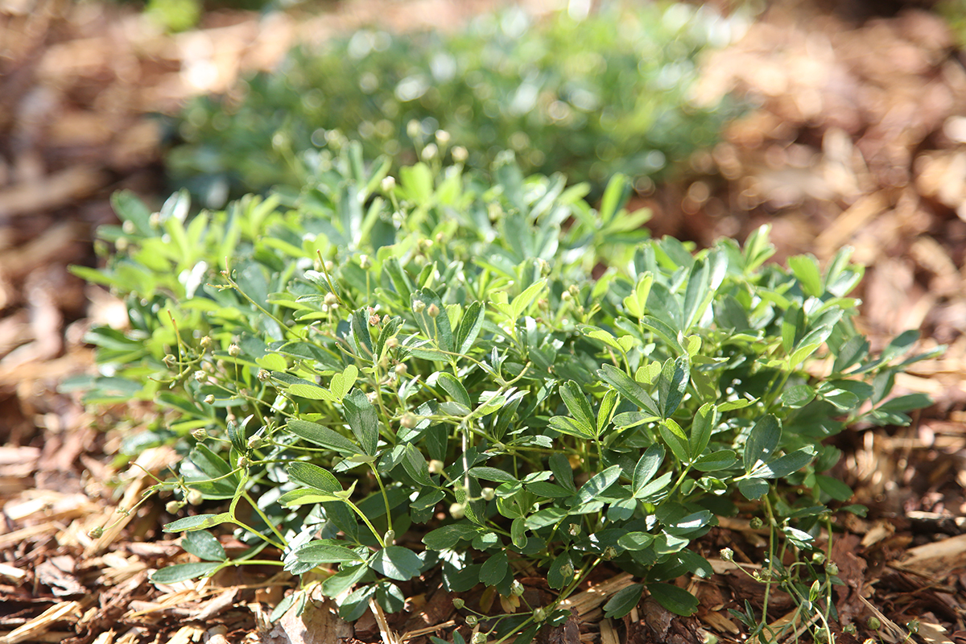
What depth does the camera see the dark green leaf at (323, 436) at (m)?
0.246 metres.
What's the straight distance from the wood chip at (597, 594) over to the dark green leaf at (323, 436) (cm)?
9.6 centimetres.
